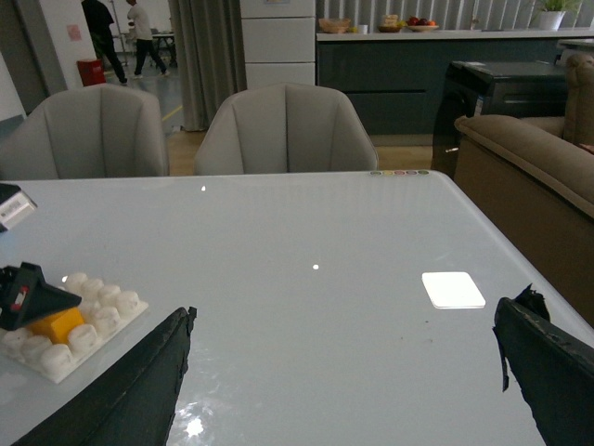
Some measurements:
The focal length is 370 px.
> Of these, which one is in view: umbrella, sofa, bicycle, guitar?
Sofa
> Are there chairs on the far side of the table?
Yes, there are grey chairs.
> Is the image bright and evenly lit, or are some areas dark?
The table is fairly well lit with a few bright reflections, while the gripper parts and some of the background are dark.
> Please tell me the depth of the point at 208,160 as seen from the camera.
It's about 92.1 centimeters away.
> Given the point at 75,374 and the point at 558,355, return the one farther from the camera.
That would be the point at 75,374.
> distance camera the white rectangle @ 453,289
51.1 centimeters from the camera.
